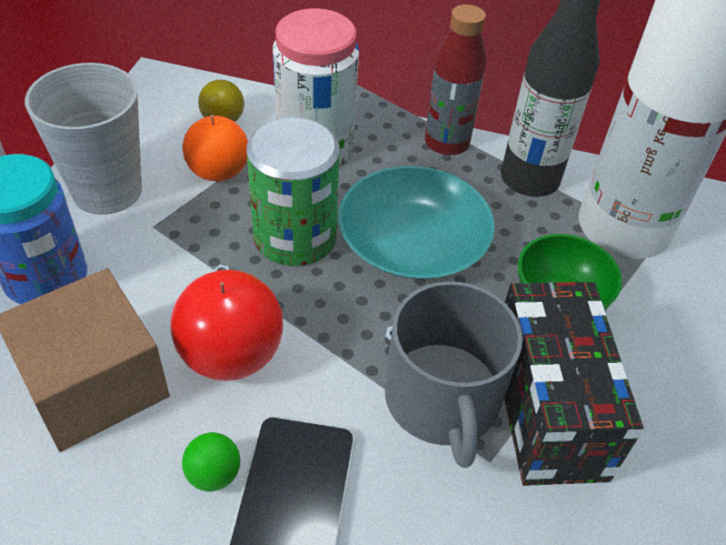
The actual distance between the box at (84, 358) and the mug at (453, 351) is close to 28 cm.
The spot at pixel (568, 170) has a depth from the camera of 79 cm.
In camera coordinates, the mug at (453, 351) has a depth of 63 cm.
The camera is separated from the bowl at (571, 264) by 69 cm.
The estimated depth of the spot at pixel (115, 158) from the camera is 67 cm.
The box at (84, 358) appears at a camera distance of 54 cm.
